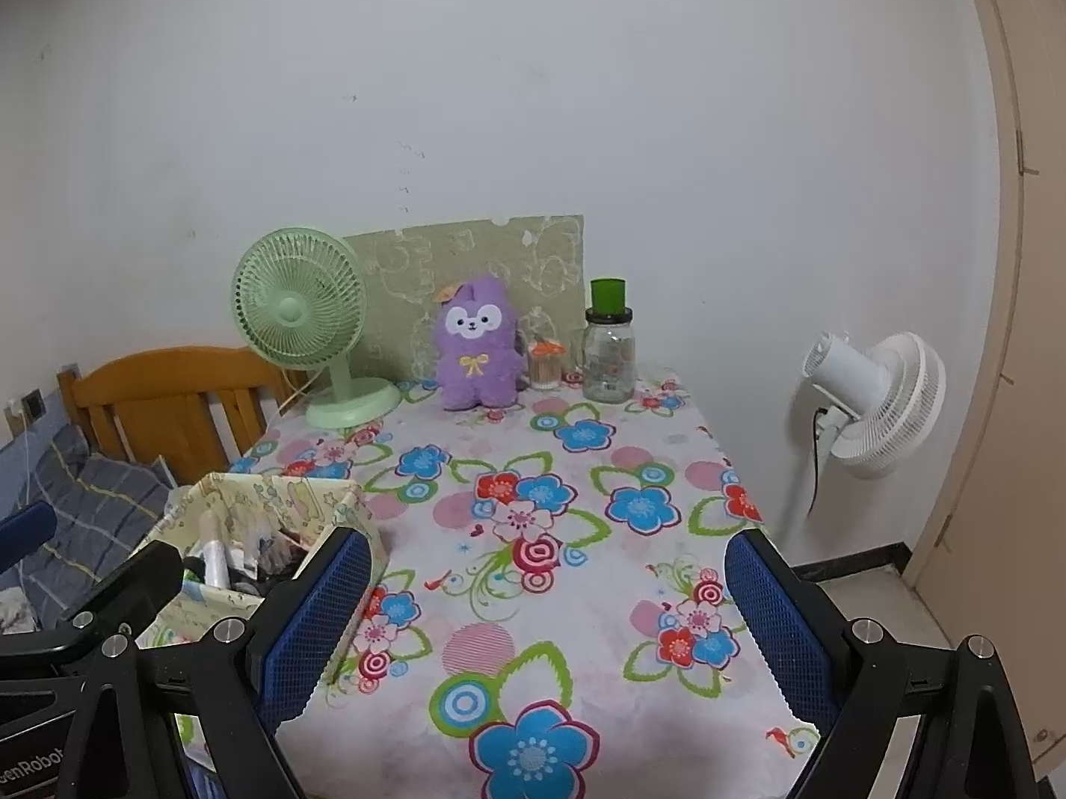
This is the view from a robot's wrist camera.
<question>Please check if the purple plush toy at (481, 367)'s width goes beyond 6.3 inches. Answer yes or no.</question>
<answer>no</answer>
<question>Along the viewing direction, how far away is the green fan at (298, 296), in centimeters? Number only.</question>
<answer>55.3</answer>
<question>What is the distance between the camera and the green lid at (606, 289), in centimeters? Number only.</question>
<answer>65.1</answer>
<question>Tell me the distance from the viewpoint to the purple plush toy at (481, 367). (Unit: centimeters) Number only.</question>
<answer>69.9</answer>
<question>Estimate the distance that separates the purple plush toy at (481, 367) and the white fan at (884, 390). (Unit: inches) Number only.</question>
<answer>27.3</answer>
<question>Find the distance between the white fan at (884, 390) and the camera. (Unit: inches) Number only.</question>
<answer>25.5</answer>
